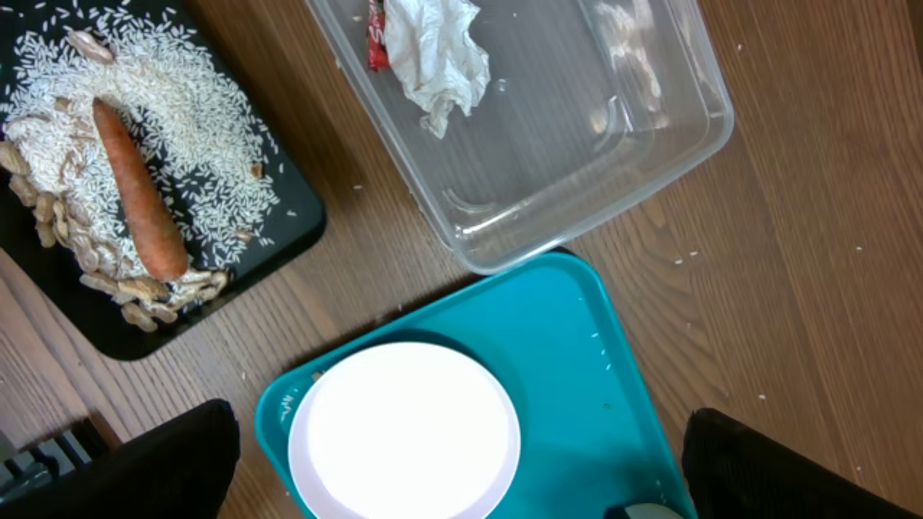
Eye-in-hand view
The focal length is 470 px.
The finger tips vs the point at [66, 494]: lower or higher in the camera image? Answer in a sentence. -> The finger tips are higher in the camera image.
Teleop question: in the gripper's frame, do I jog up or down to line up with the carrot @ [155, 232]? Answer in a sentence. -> In the gripper's frame, pointing straight at the carrot @ [155, 232] requires the gripper to move down.
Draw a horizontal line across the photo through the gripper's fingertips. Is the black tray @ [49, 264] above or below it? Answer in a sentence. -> The black tray @ [49, 264] appears above the gripper's fingertips in the photo.
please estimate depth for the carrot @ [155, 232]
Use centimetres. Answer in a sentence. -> The carrot @ [155, 232] has a depth from the camera of 31.8 centimeters.
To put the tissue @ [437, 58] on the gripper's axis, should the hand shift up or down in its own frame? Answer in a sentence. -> In the gripper's frame, pointing straight at the tissue @ [437, 58] requires the gripper to move up.
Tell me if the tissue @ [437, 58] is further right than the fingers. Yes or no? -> no
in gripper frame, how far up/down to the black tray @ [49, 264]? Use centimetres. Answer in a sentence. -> The up/down offset of the black tray @ [49, 264] from the tool axis, in the tool frame, is 6.9 centimeters down.
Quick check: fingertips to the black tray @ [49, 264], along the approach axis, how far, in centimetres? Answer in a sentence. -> Along the tool axis, the black tray @ [49, 264] sits beyond the tool tip by 21.1 centimeters.
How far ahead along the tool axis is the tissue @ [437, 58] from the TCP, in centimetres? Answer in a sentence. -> The along-axis distance from the fingertips to the tissue @ [437, 58] works out to 25.4 centimeters.
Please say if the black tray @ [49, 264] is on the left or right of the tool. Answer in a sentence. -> Relative to the gripper, the black tray @ [49, 264] is on the left.
